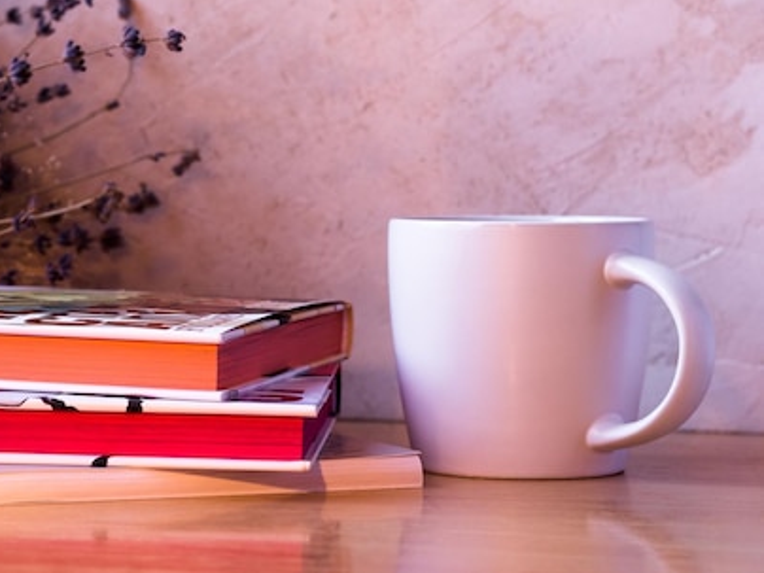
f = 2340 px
How wide does the white ceramic mug measure? Round it. Don't use digits.
Answer:
Eleven centimetres.
How long is the mug rim physically? Round it. Don't use digits.
Answer:
Nine centimetres.
How much distance lies between the mug handle near 687,354 and the mug rim near 522,220, point to point? Round it. Don't use digits.
Answer:
Twelve centimetres.
